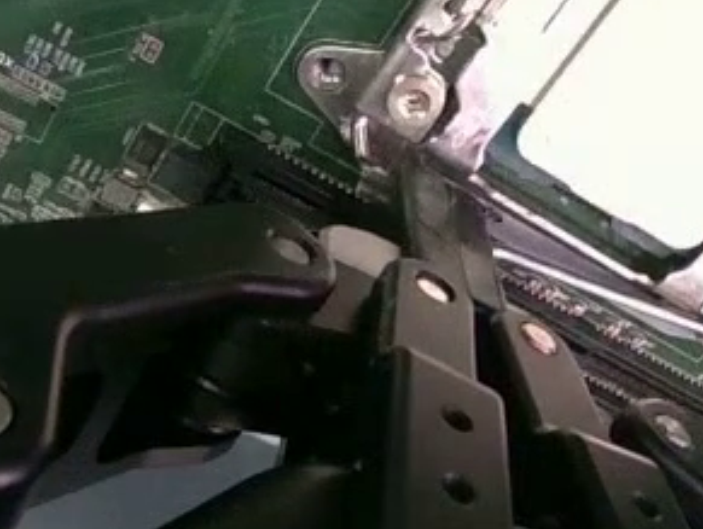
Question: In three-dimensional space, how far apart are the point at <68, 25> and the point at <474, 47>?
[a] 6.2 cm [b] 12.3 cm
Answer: a

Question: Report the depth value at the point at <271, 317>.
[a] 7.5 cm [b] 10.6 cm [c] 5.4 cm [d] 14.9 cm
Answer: b

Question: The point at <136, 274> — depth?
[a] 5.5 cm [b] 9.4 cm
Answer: b

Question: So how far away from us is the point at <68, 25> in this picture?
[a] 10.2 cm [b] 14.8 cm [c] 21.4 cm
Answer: b

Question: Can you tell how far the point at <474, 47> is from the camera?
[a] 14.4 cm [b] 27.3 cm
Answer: a

